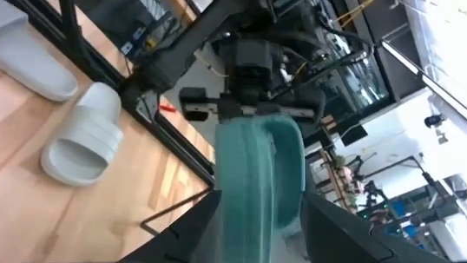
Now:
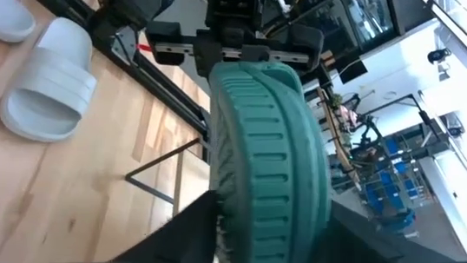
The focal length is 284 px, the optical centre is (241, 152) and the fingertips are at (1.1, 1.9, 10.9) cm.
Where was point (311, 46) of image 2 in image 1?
[315, 102]
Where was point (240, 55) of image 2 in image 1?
[256, 112]
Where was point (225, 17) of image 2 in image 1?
[243, 82]
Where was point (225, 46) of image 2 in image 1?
[243, 104]
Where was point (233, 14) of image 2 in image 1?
[250, 79]
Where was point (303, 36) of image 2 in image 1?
[308, 94]
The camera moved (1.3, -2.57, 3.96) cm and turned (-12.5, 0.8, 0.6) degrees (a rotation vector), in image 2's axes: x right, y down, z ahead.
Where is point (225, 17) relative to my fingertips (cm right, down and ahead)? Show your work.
Match in image 1: (243, 82)
Lens distortion: small
With the camera's turn undone = (243, 82) rotated by (12.5, -0.8, -0.6) degrees = (238, 11)
Shift in x = 238 − 225 = 13 px
Pixels from centre = 238 − 241 = -3 px
Depth = (focal length × move right − pixels from centre × move ahead) ÷ shift = (284 × 1.3 − (-3) × 3.96) ÷ 13 = (369.2 − (-11.88)) ÷ 13 = 381.08 ÷ 13 = 29.3 cm
Right of the camera = (x − centre x) × depth ÷ focal length = (225 − 241) × 29.3 ÷ 284 = -1.7 cm
Down from the camera = (y − centre y) × depth ÷ focal length = (17 − 152) × 29.3 ÷ 284 = -13.9 cm
From the fingertips = (right, down, depth) − fingertips = (-1.7, -13.9, 29.3) − (1.1, 1.9, 10.9) = (-2.8, -15.8, 18.4) cm
Between the fingers? no
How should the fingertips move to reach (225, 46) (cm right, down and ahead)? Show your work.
Match in image 1: (243, 104)
Lens distortion: small
With the camera's turn undone = (243, 104) rotated by (12.5, -0.8, -0.6) degrees = (238, 37)
Shift in x = 238 − 225 = 13 px
Pixels from centre = 238 − 241 = -3 px
Depth = (focal length × move right − pixels from centre × move ahead) ÷ shift = (284 × 1.3 − (-3) × 3.96) ÷ 13 = (369.2 − (-11.88)) ÷ 13 = 381.08 ÷ 13 = 29.3 cm
Right of the camera = (x − centre x) × depth ÷ focal length = (225 − 241) × 29.3 ÷ 284 = -1.7 cm
Down from the camera = (y − centre y) × depth ÷ focal length = (46 − 152) × 29.3 ÷ 284 = -10.9 cm
From the fingertips = (right, down, depth) − fingertips = (-1.7, -10.9, 29.3) − (1.1, 1.9, 10.9) = (-2.8, -12.8, 18.4) cm
Between the fingers? no
